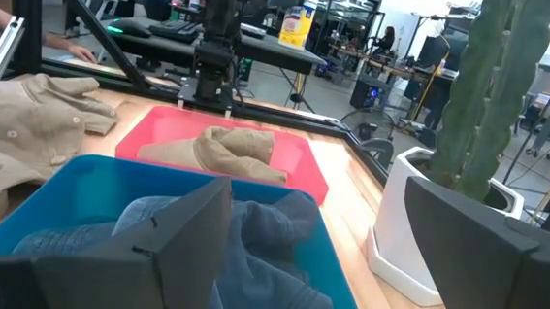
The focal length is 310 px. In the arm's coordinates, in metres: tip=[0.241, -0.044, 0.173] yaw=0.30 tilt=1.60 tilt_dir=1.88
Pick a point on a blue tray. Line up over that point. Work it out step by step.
Blue tray: at (98, 183)
Spot straight below the gripper: below the image
Offset right in the image ~ -0.178 m
Offset up in the image ~ 0.194 m
Image right, in the arm's axes = (cos(yaw), sin(yaw)) = (cos(0.30), sin(0.30)) = (0.955, 0.296)
Image up, in the arm's axes = (-sin(yaw), cos(yaw)) = (-0.296, 0.955)
Move = offset right * image right + offset up * image up = -0.178 * (0.955, 0.296) + 0.194 * (-0.296, 0.955) = (-0.227, 0.133) m
Target = tip + move = (0.241, -0.044) + (-0.227, 0.133) = (0.014, 0.089) m
Length of the move = sqrt((-0.227)**2 + 0.133**2) = 0.263 m
Lined up before moving (within 0.02 m)? 0.263 >= 0.02, so no
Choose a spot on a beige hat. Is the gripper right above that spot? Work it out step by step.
Beige hat: at (230, 152)
Spot straight below the gripper: below the image
Offset right in the image ~ -0.062 m
Offset up in the image ~ 0.298 m
Image right, in the arm's axes = (cos(yaw), sin(yaw)) = (cos(0.30), sin(0.30)) = (0.955, 0.296)
Image up, in the arm's axes = (-sin(yaw), cos(yaw)) = (-0.296, 0.955)
Move = offset right * image right + offset up * image up = -0.062 * (0.955, 0.296) + 0.298 * (-0.296, 0.955) = (-0.147, 0.266) m
Target = tip + move = (0.241, -0.044) + (-0.147, 0.266) = (0.094, 0.222) m
Length of the move = sqrt((-0.147)**2 + 0.266**2) = 0.304 m
Lined up (within 0.02 m)? 0.304 >= 0.02, so no
